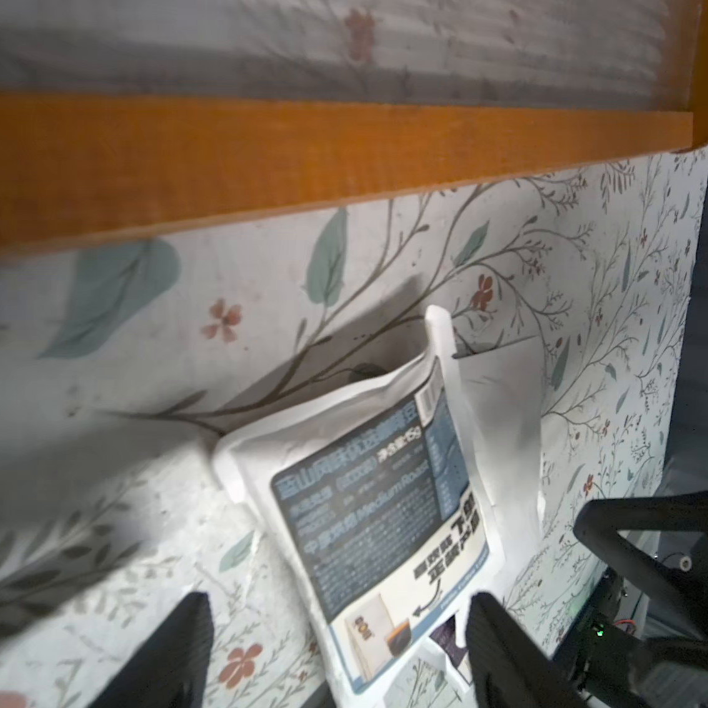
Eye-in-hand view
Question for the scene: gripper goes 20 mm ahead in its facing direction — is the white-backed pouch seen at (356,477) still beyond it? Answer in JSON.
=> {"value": true}
